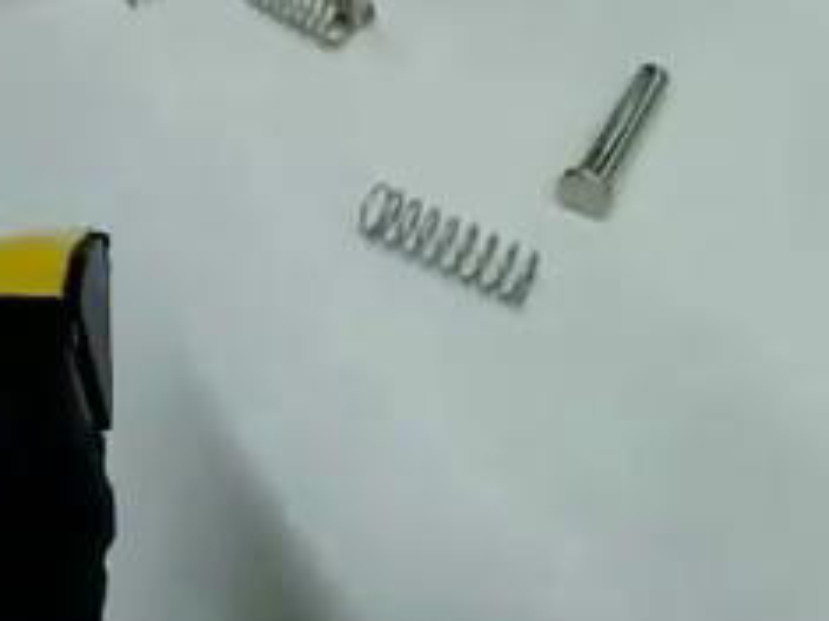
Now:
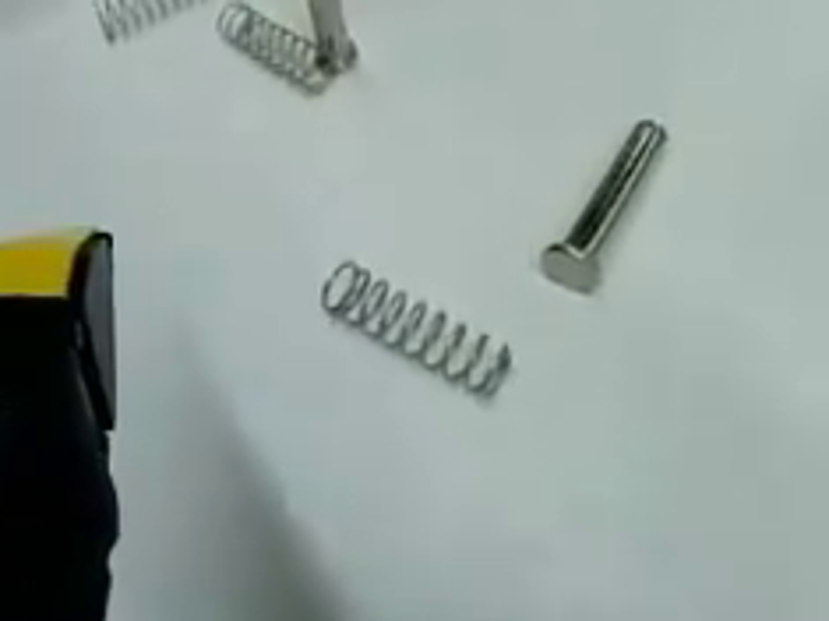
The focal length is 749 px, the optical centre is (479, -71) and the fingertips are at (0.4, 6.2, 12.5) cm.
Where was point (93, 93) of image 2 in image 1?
[116, 57]
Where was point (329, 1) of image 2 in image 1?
out of view
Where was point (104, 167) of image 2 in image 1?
[127, 128]
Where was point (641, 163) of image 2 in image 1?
[645, 102]
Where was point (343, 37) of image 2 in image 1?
out of view
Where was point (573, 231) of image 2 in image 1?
[585, 160]
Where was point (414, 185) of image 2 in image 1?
[434, 123]
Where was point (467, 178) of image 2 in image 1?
[484, 116]
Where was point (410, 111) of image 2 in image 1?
[427, 59]
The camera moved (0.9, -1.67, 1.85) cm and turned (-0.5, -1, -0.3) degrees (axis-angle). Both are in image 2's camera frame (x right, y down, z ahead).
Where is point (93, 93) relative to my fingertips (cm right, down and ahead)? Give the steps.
Match in image 1: (116, 57)
Lens distortion: too large to triangulate
Depth ≈ 25.7 cm
Right of the camera ≈ -14.9 cm
Down from the camera ≈ 6.3 cm
Offset = (right, down, depth) - fingertips = (-14.9, 6.3, 25.7) - (0.4, 6.2, 12.5) = (-15.3, 0.1, 13.2) cm
If I closed now, would that point be between the fingertips? no
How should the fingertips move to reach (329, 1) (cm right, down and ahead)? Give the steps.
Match in image 1: out of view, so can't triangulate
Depth ≈ 25.3 cm
Right of the camera = (x - centre x) · depth / focal length = (329 - 479) · 25.3 / 749 = -5.1 cm
Down from the camera = (y - centre y) · depth / focal length = (1 - (-71)) · 25.3 / 749 = 2.4 cm
Offset = (right, down, depth) - fingertips = (-5.1, 2.4, 25.3) - (0.4, 6.2, 12.5) = (-5.5, -3.8, 12.8) cm
If I closed now, would that point be between the fingertips? no
